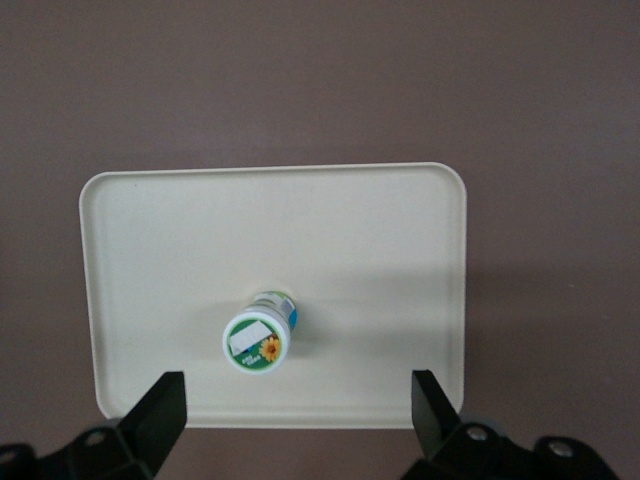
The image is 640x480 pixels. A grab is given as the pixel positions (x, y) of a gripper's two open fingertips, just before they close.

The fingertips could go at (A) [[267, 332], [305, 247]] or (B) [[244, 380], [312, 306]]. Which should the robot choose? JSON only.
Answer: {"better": "B", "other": "finger_hits_object"}

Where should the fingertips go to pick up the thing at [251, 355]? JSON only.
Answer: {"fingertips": [[223, 310], [299, 353]]}

